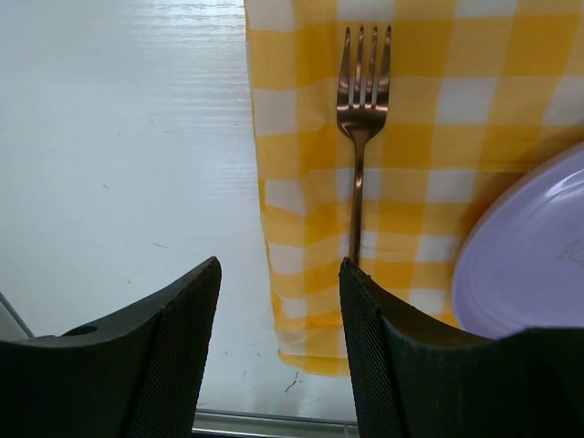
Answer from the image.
Say which is nearer to the lens: the spot at pixel 382,359 or the spot at pixel 329,333.
(A) the spot at pixel 329,333
(B) the spot at pixel 382,359
B
Say which is nearer to the lens: the spot at pixel 124,391 or the spot at pixel 365,118.
(A) the spot at pixel 124,391
(B) the spot at pixel 365,118
A
Say which is nearer to the lens: the spot at pixel 236,276 or the spot at pixel 145,179.
(A) the spot at pixel 236,276
(B) the spot at pixel 145,179
B
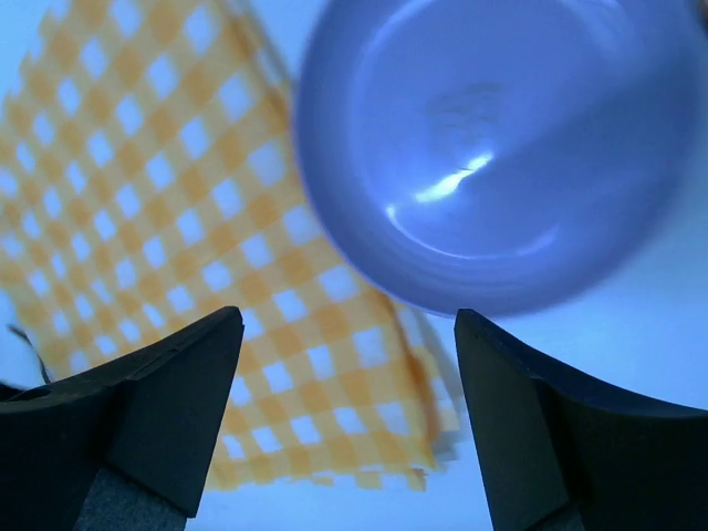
Say which is nearer to the lens: the spot at pixel 571,407 or the spot at pixel 151,102.
(A) the spot at pixel 571,407
(B) the spot at pixel 151,102
A
Say which is nearer to the lens: the spot at pixel 239,440 or the spot at pixel 602,38.
(A) the spot at pixel 239,440
(B) the spot at pixel 602,38
B
Say which is nearer to the lens: the spot at pixel 258,134 or the spot at pixel 28,152.
(A) the spot at pixel 28,152
(B) the spot at pixel 258,134
B
